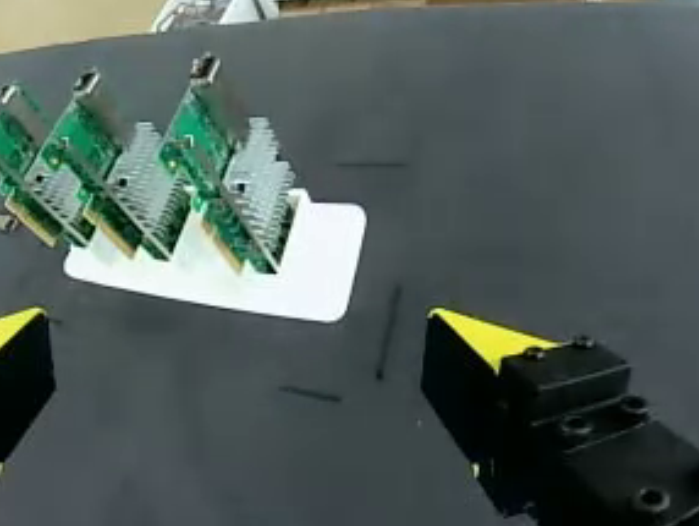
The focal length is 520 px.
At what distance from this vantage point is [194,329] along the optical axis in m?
0.321

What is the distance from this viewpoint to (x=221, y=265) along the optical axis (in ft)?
1.099

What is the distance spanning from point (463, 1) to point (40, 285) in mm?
1538

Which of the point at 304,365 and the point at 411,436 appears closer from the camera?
the point at 411,436

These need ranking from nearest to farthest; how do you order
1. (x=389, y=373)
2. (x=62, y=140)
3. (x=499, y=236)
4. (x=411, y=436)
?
(x=62, y=140), (x=411, y=436), (x=389, y=373), (x=499, y=236)

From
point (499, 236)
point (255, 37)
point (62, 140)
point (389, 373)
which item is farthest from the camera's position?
point (255, 37)

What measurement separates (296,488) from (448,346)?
189mm

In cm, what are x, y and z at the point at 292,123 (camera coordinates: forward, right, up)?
(39.0, -4.4, 10.8)

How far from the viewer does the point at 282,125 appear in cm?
39.1

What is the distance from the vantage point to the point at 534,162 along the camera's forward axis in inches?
12.62

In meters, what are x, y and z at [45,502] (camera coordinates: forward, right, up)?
(0.275, -0.186, -0.174)

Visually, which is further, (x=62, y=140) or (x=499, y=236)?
(x=499, y=236)

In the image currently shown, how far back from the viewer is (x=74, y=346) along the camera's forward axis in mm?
332

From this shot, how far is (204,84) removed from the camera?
0.680 feet

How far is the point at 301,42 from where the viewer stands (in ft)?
1.429

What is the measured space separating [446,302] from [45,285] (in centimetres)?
30.4

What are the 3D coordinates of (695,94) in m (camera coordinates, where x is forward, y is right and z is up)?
(0.306, 0.263, 0.102)

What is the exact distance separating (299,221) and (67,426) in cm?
21.3

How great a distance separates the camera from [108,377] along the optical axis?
1.032ft

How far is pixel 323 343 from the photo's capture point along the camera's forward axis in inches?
11.72

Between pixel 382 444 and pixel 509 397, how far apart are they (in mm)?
193

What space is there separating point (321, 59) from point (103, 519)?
39.1cm

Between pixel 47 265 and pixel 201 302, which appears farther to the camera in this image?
pixel 47 265
